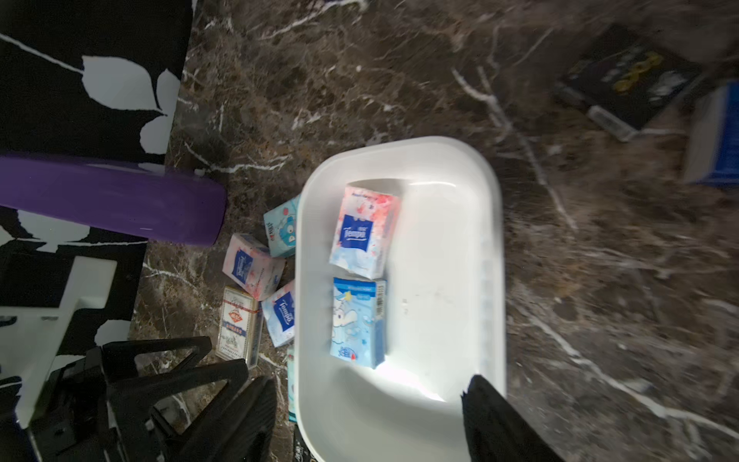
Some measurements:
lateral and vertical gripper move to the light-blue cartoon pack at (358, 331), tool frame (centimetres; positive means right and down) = (-0.8, 9.0)
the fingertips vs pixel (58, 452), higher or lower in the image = higher
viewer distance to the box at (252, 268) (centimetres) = 30.6
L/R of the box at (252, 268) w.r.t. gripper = left
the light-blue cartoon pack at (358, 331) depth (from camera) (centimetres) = 23.7
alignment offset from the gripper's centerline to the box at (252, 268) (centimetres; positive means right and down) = (-13.5, 7.9)
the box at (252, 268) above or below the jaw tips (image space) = above
